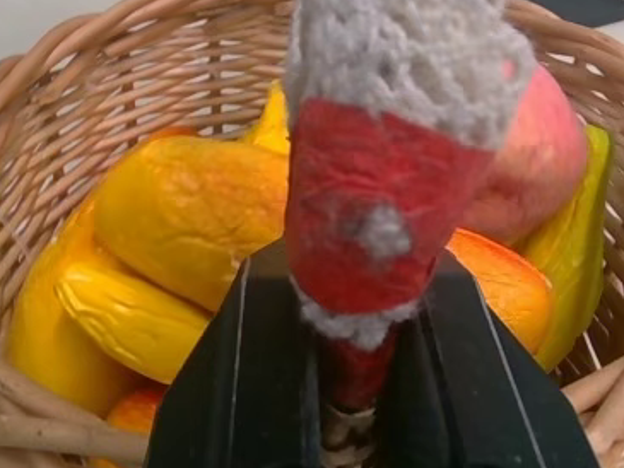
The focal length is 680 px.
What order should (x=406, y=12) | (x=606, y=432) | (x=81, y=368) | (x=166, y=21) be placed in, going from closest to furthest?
(x=406, y=12) → (x=606, y=432) → (x=81, y=368) → (x=166, y=21)

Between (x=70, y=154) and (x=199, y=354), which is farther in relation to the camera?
(x=70, y=154)

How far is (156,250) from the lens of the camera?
161mm

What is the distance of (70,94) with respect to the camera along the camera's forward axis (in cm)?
20.3

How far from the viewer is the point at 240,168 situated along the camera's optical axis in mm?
163

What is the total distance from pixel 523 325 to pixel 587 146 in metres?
0.061

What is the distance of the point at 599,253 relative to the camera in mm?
190

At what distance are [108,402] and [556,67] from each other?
6.50 inches

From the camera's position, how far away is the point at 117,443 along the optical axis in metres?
0.096

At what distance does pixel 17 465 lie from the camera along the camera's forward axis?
102mm

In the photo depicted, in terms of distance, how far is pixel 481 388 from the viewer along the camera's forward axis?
61mm

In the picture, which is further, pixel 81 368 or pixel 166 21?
pixel 166 21

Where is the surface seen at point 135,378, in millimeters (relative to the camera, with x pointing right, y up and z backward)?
(-46, -37, -174)

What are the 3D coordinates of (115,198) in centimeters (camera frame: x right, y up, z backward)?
(-4.8, 0.9, -16.4)

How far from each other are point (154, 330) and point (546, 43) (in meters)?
0.144

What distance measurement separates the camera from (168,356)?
0.163m

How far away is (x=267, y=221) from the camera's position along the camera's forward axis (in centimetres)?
15.6

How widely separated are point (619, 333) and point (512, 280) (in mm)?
50

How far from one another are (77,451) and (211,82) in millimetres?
166

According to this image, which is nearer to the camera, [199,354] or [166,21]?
[199,354]

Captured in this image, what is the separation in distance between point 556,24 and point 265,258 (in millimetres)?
164

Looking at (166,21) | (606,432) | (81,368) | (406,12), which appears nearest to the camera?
(406,12)

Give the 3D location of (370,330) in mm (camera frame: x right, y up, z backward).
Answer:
(6, -9, -65)
